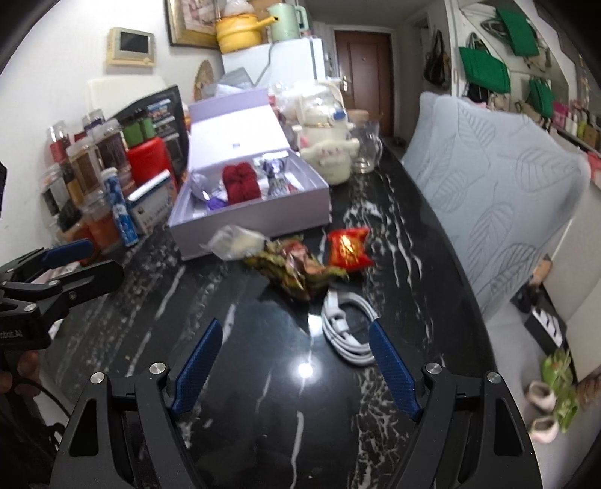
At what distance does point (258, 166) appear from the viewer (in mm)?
414

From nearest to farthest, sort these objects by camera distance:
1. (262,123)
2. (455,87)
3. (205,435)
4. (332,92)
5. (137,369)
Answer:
(205,435) < (137,369) < (332,92) < (262,123) < (455,87)

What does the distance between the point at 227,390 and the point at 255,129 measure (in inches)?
20.66

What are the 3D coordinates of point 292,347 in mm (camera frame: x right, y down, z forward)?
(-3, 81, 196)

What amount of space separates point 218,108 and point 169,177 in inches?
10.32

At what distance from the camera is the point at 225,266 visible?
0.939 feet

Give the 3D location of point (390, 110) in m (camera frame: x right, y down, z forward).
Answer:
(1.590, -2.458, 3.080)

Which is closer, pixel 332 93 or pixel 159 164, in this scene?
pixel 332 93

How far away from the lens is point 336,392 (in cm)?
16.1

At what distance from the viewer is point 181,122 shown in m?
0.47

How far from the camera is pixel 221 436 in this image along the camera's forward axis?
0.449 feet

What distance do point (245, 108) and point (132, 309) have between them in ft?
1.84

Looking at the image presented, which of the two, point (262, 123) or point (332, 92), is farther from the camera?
point (262, 123)

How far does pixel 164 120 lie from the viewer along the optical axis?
44.3 centimetres

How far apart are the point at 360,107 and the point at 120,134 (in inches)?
153.83

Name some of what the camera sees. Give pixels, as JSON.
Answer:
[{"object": "glass jar", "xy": [364, 147]}]

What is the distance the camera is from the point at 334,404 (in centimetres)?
15.3

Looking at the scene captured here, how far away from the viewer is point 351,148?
348 mm
